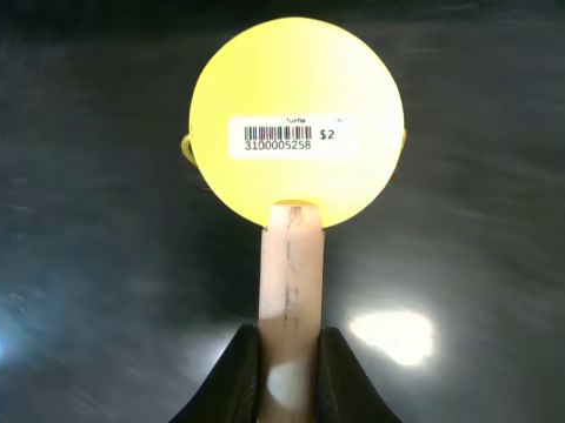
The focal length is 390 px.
what is distance of the yellow ball-headed rattle near (296,118) to the camera
Answer in a sentence.
The depth of the yellow ball-headed rattle near (296,118) is 0.088 metres.
The spot at (532,88) and the spot at (328,103): which is further from the camera? Answer in a sentence.
Out of the spot at (532,88) and the spot at (328,103), the one further from the camera is the spot at (532,88).
How far are the spot at (124,127) and the spot at (246,153) from each other? Answer in a sentence.
As the crow flies, the spot at (124,127) to the spot at (246,153) is 0.078 metres.
Tell me the distance between the camera and the spot at (246,153). Answer in a sentence.
The photo places the spot at (246,153) at a depth of 0.090 metres.
What's the distance to the spot at (124,127) from the camera position? Answer in a sentence.
The spot at (124,127) lies at roughly 0.146 metres from the camera.
Does the gap between the lens and the spot at (308,214) exceed 0.2 metres? Yes or no?
No.
Answer this for the image: the spot at (184,64) closer to the camera than the spot at (291,284)? Yes or no?
No.
